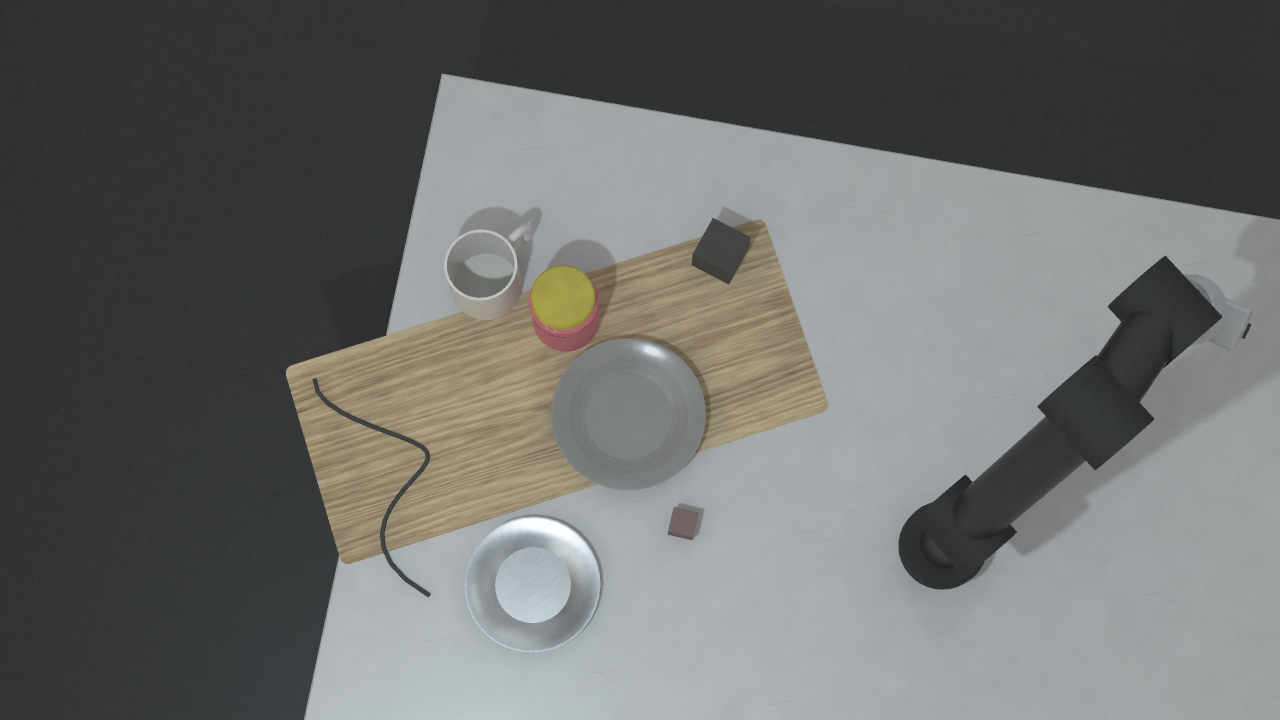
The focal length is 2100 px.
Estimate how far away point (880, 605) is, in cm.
232.9
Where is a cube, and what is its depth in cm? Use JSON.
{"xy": [720, 251], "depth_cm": 236.2}
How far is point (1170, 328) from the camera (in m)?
1.96
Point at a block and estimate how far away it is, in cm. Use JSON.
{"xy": [682, 523], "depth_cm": 232.0}
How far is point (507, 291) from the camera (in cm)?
231.4
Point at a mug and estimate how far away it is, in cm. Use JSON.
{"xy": [486, 271], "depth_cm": 240.3}
